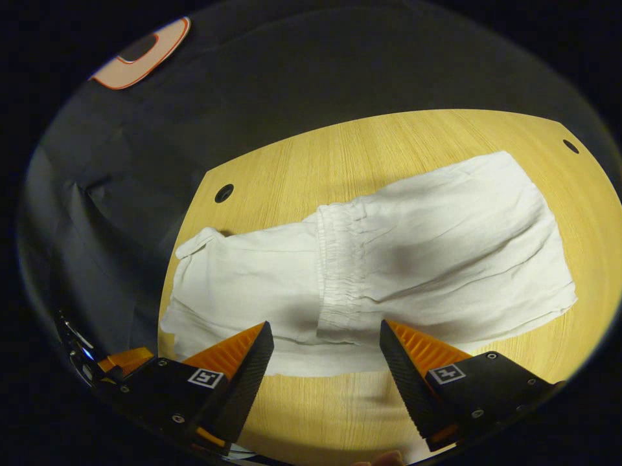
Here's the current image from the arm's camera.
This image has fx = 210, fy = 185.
> Is the spot at (271, 232) or is the spot at (449, 268) the farther one from the camera?
spot at (271, 232)
> The spot at (446, 124) closer than 13 centimeters to the lens? Write 1 for yes and 0 for no.
0
> Give me the depth of the spot at (431, 285). Give it in cm. Number only.
15.3
> Along the viewing direction, how far away is the spot at (453, 177)? Give it in cm. Number only.
19.3
> I want to know how far the spot at (367, 256) is from the camera. Give it in cm. Number only.
19.7
> What's the distance to the spot at (167, 210) from the camera position? Give it in cm. Number only.
54.4
